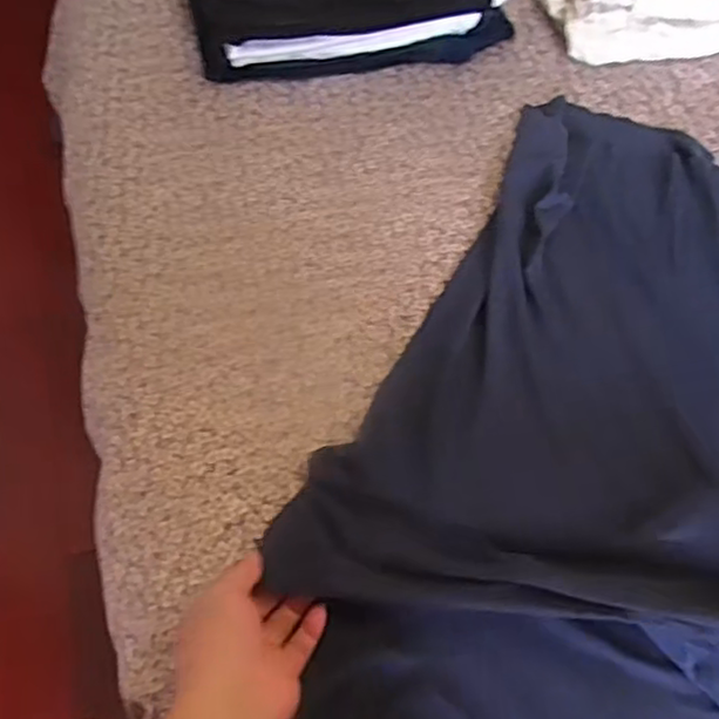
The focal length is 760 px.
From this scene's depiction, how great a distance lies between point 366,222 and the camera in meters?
0.661

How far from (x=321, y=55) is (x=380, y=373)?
0.335 meters

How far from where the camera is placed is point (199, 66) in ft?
2.464

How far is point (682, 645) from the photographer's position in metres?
0.499

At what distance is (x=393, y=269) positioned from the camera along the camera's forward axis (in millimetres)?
641

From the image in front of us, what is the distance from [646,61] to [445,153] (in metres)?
0.254

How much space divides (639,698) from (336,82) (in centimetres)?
59.4

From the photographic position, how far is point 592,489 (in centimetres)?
53.6

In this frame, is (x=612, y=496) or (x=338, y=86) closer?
(x=612, y=496)

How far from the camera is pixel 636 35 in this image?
2.472ft

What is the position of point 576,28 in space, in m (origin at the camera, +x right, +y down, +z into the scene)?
(0.218, -0.334, 0.757)

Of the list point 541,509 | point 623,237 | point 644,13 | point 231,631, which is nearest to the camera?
point 231,631

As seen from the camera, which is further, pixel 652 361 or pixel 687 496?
pixel 652 361

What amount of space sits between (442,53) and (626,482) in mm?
467

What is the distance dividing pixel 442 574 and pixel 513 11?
0.628m

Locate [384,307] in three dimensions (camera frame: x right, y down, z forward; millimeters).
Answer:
(20, -43, 622)

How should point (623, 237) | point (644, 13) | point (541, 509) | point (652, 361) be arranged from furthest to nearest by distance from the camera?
point (644, 13)
point (623, 237)
point (652, 361)
point (541, 509)

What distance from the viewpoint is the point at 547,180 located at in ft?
2.176

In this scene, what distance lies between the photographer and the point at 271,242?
25.39 inches

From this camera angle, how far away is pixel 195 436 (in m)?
0.572

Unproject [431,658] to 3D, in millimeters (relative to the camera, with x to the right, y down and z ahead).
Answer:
(46, 191, 489)

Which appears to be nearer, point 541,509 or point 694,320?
point 541,509

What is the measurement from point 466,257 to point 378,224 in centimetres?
8.2
